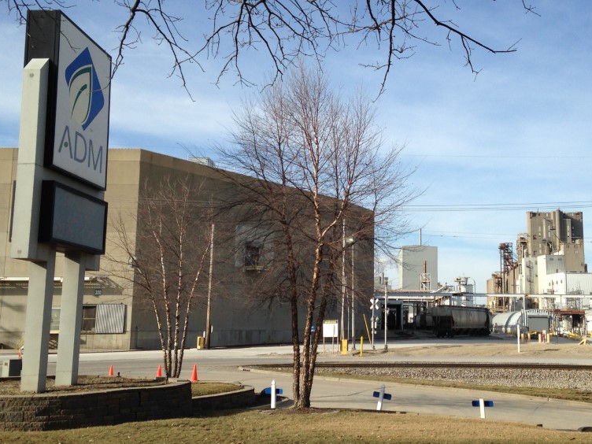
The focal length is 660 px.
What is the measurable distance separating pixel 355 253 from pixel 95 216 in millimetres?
6116

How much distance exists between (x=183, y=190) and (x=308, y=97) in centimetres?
815

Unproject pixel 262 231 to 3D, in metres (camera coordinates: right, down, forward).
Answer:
(-0.78, 0.23, 15.51)

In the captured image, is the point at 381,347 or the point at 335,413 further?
the point at 381,347

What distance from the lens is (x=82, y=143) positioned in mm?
13839

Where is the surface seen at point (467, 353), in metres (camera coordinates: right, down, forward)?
(10.82, 8.33, 41.79)

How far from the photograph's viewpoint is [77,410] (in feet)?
36.1

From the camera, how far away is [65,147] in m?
13.0

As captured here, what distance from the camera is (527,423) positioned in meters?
14.7

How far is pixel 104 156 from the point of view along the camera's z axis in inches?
591

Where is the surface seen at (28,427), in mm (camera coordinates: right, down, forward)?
(-4257, 3279, 10526)

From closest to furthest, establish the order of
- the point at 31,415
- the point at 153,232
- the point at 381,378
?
the point at 31,415
the point at 153,232
the point at 381,378

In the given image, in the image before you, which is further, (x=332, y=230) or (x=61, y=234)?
(x=332, y=230)

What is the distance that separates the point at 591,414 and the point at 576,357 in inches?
1019

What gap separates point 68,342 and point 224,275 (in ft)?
94.0

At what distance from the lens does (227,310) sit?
2025 inches

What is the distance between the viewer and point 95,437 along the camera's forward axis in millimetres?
9653

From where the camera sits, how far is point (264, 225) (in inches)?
600

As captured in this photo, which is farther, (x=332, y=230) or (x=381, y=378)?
(x=381, y=378)

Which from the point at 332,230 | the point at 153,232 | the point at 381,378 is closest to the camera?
the point at 332,230

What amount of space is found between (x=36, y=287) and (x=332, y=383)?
13463 mm

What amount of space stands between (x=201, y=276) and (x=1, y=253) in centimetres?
2922

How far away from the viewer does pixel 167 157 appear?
47.3 metres
